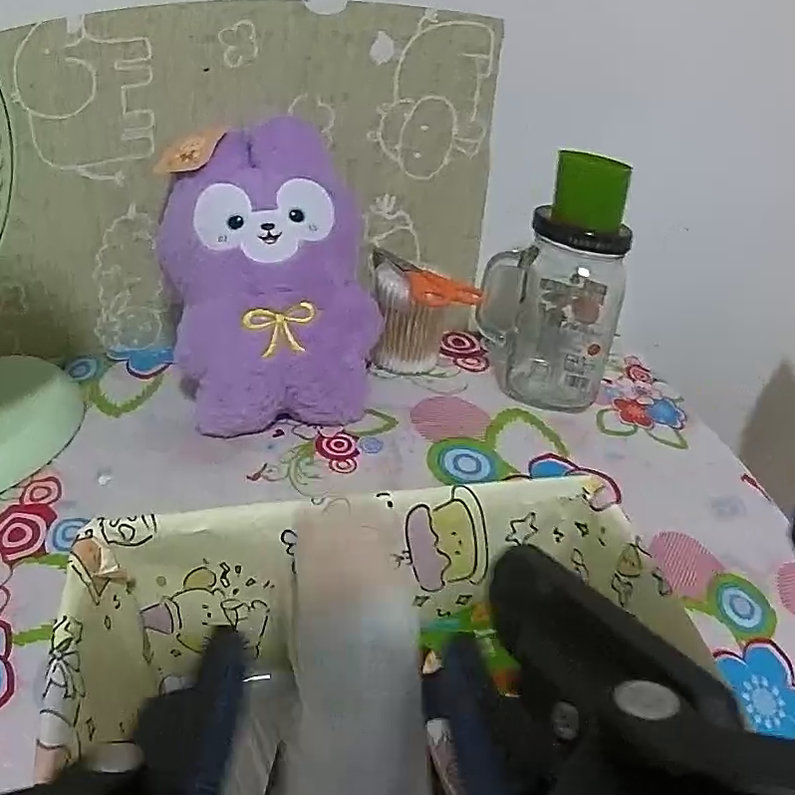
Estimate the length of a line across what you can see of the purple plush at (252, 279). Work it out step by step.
Actual size: about 12.1 cm
Edges: (176, 292), (356, 262)
Apparent size = sqrt((356 - 176)^2 + (292 - 262)^2) = 182 px
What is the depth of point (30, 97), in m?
0.346
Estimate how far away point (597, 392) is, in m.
0.438
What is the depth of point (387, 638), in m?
0.112
